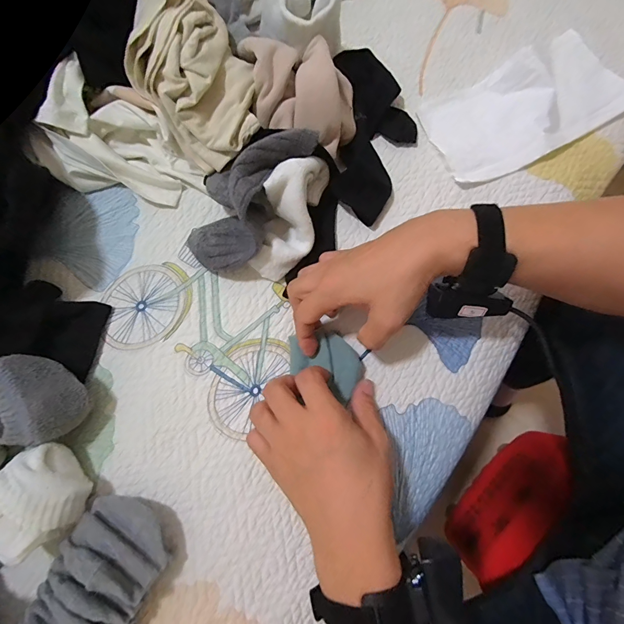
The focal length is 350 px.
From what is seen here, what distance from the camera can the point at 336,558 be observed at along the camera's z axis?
0.264 meters

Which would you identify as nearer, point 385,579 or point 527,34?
point 385,579

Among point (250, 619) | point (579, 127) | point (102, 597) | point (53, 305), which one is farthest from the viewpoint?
point (579, 127)

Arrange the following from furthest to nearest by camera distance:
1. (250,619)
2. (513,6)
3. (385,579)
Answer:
1. (513,6)
2. (250,619)
3. (385,579)

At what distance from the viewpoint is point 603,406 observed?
0.388 metres

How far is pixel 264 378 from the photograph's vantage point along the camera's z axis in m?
0.385

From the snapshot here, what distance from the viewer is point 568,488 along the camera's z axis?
1.577 feet

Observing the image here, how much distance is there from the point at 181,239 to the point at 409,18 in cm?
44.5

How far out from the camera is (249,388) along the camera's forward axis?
1.249 ft

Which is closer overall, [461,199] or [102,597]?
[102,597]

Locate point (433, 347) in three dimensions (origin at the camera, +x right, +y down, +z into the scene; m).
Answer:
(0.133, 0.039, 0.385)

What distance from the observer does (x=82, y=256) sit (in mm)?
421

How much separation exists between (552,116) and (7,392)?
0.656 meters

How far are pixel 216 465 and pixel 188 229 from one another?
0.894ft

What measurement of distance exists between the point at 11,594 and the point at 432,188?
0.610 m

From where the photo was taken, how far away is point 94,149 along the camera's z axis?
407mm

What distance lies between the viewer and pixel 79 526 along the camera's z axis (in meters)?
0.329

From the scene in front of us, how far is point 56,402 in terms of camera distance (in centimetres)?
33.0

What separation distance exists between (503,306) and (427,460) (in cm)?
17.3

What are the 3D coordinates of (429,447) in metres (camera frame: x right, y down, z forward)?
(0.122, 0.140, 0.364)

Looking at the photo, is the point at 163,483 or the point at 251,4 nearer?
the point at 163,483

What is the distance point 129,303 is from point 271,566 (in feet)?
1.035

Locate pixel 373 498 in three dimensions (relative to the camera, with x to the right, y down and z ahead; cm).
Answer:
(4.8, 14.6, 27.5)
